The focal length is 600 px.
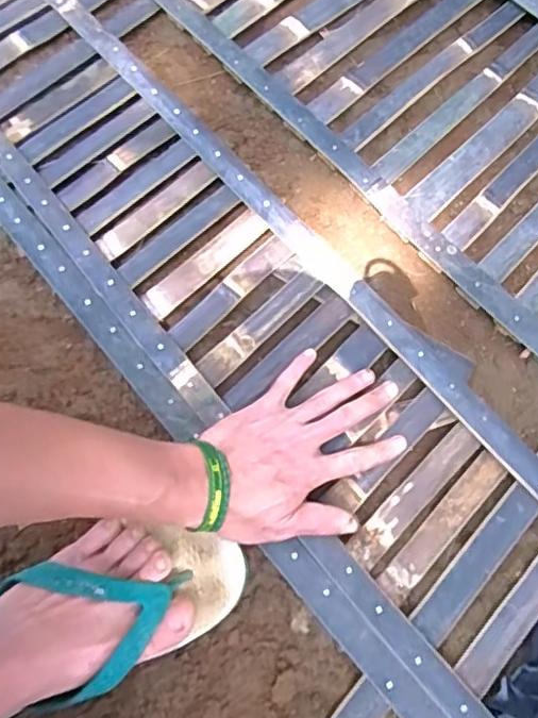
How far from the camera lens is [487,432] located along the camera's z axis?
0.519 metres

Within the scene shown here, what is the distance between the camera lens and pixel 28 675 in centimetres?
49.1

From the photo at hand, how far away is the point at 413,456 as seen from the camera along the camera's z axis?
55.0 cm

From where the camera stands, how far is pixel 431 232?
55.4cm

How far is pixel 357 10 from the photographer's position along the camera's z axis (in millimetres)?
622

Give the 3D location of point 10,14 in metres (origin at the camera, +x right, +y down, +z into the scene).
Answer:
(-0.301, -0.406, 0.667)

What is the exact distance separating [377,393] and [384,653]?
0.622 ft

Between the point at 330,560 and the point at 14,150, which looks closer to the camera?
the point at 330,560

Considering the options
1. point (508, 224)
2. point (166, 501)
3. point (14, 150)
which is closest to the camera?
point (166, 501)

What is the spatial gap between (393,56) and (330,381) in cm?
36.6

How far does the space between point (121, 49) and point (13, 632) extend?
535 mm

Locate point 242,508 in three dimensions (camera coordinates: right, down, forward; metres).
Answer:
(-0.014, 0.103, 0.499)

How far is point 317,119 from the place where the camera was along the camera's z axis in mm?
593

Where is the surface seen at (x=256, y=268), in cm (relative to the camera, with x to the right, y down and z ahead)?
(-0.9, -9.4, 57.8)

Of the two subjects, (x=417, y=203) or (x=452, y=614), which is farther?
(x=417, y=203)

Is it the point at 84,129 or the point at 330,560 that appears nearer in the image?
the point at 330,560

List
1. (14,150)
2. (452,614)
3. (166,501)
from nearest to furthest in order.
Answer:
1. (166,501)
2. (452,614)
3. (14,150)

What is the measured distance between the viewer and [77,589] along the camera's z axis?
0.512m

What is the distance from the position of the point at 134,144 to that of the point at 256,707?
0.509m

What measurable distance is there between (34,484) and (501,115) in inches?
21.08

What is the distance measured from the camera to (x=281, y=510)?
0.501 meters

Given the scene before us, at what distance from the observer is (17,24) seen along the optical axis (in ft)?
2.170

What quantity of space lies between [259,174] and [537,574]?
1.456 ft
